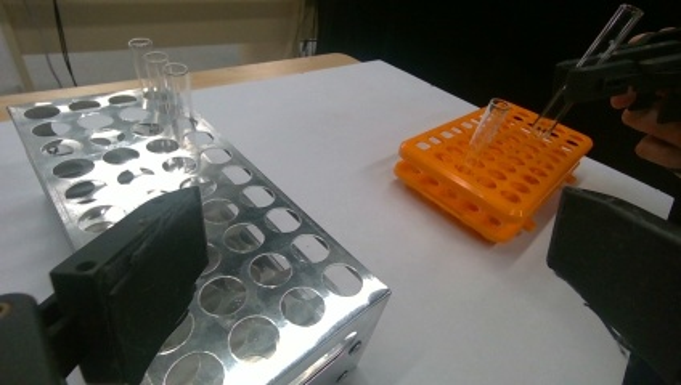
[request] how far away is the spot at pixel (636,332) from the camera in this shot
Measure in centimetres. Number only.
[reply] 6.8
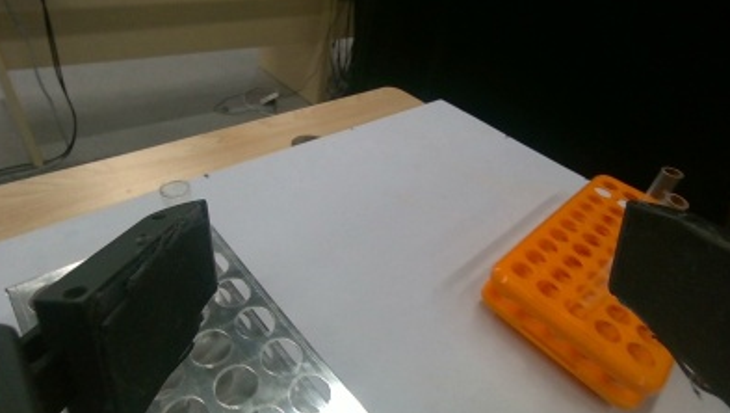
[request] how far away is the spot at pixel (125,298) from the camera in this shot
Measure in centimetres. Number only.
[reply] 6.1
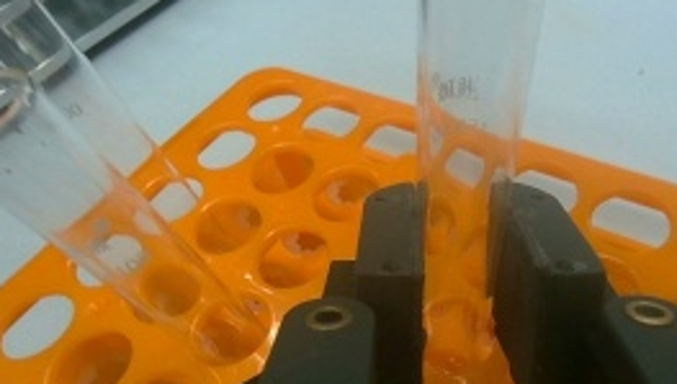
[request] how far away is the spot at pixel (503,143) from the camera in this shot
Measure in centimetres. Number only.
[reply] 7.6
